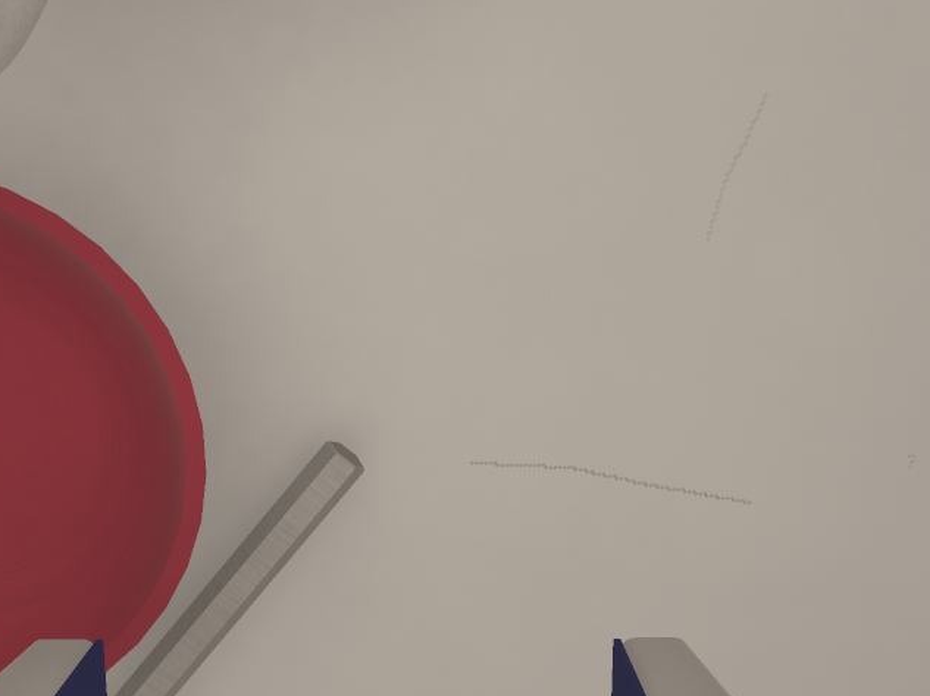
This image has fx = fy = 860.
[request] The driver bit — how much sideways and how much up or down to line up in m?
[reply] 0.021 m left; 0.004 m up
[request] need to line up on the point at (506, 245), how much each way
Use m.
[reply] 0.023 m right; 0.060 m up
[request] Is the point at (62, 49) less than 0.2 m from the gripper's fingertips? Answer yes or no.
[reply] yes
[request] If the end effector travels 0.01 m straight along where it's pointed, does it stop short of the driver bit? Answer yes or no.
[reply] yes
